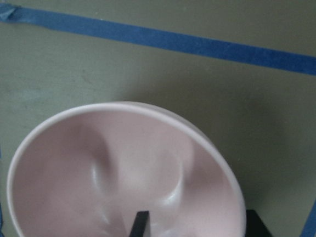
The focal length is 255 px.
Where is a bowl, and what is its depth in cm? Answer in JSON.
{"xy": [83, 165], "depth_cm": 16.9}
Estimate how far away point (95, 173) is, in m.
0.180
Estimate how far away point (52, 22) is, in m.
0.150
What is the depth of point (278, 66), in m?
0.146
